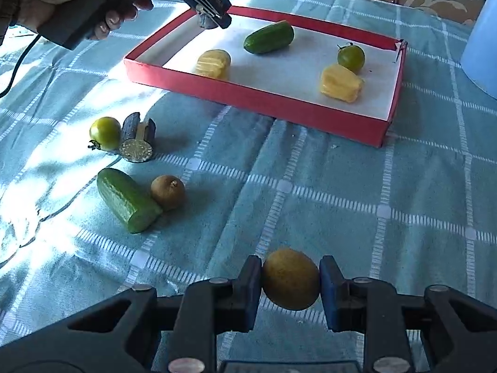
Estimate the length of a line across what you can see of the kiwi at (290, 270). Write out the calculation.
Real size ≈ 2.5 cm
Opposite edges: (290, 248), (290, 310)
Apparent size = 310 − 248 = 62 px
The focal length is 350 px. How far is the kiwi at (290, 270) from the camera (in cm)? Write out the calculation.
Distance = focal length × real size / apparent size = 350 × 2.5 / 62 = 14.1 cm
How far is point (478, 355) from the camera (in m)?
0.053
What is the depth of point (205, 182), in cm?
30.6
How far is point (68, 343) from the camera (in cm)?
5.4
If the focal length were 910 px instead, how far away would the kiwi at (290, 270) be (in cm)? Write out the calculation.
Distance = focal length × real size / apparent size = 910 × 2.5 / 62 = 36.7 cm
